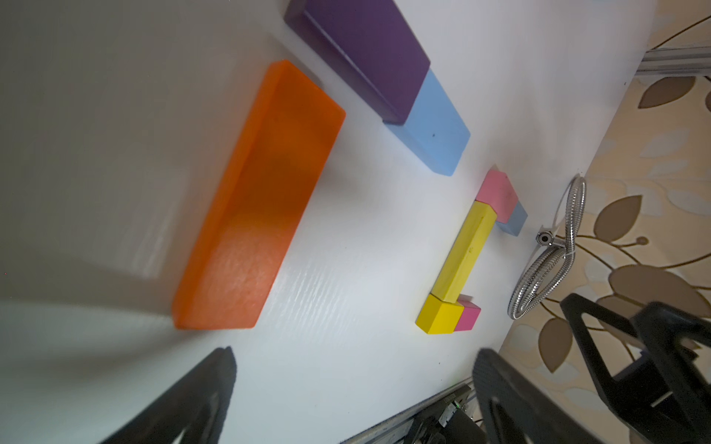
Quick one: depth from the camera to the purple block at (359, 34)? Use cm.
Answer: about 8.7 cm
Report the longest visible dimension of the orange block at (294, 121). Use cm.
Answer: about 8.9 cm
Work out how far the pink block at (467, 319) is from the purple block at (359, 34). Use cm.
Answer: about 28.1 cm
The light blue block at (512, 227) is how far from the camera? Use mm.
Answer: about 272 mm
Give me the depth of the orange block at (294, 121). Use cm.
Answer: about 8.5 cm
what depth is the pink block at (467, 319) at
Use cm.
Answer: about 27.7 cm
